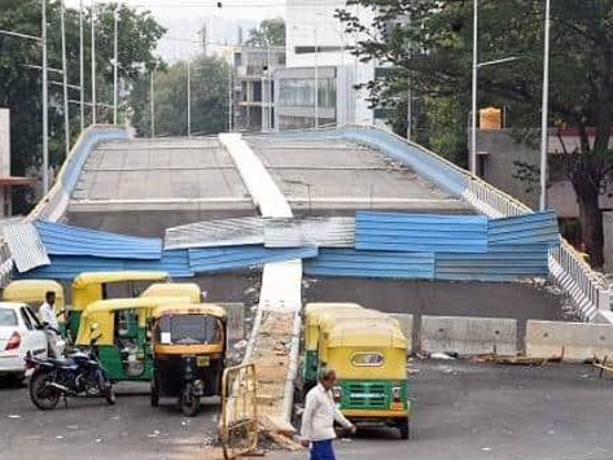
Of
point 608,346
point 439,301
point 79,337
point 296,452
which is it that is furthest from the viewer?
point 439,301

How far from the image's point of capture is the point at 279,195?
6197cm

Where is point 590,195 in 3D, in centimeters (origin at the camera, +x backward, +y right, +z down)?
(-7995, 1224, -151)

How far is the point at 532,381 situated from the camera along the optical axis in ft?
111

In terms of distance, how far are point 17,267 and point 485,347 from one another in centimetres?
1305

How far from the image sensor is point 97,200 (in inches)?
2485

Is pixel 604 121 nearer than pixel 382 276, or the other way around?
pixel 382 276

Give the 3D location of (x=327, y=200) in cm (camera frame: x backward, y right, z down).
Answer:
(-6175, 69, -99)

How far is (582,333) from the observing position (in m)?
37.3

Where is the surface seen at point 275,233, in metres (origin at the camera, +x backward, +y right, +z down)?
(-48.47, -0.81, 0.10)

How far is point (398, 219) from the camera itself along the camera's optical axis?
49690 mm

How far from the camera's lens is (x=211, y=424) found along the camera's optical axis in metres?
26.7

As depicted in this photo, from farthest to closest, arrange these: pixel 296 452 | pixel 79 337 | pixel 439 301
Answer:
1. pixel 439 301
2. pixel 79 337
3. pixel 296 452

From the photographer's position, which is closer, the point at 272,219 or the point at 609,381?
the point at 609,381

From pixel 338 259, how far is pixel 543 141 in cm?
2119

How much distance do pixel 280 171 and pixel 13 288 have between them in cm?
3539

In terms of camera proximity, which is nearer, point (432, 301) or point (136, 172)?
point (432, 301)

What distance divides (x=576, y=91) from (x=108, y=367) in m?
51.7

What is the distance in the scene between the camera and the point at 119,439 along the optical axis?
25105 millimetres

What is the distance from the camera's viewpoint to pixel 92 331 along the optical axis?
29.6m

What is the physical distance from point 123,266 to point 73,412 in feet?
59.2

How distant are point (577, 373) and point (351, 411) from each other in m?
10.9

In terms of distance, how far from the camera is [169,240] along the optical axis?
50340 mm
